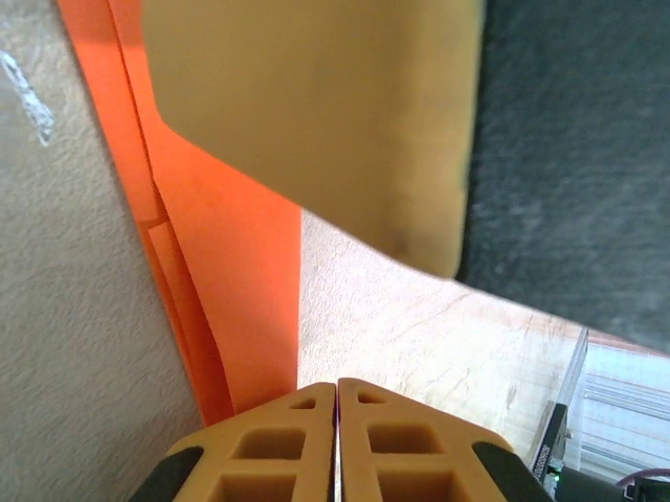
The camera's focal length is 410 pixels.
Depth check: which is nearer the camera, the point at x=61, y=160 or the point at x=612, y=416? The point at x=61, y=160.
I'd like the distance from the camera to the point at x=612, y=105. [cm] Approx. 2.7 cm.
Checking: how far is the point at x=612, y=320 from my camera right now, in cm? Approx. 3.2 cm.
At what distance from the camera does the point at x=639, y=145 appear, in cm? Approx. 2.7 cm.
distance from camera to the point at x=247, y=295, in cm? Approx. 8.5 cm.
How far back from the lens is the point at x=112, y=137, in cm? Approx. 6.5 cm.
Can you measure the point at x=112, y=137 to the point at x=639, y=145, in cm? Approx. 6.8 cm.
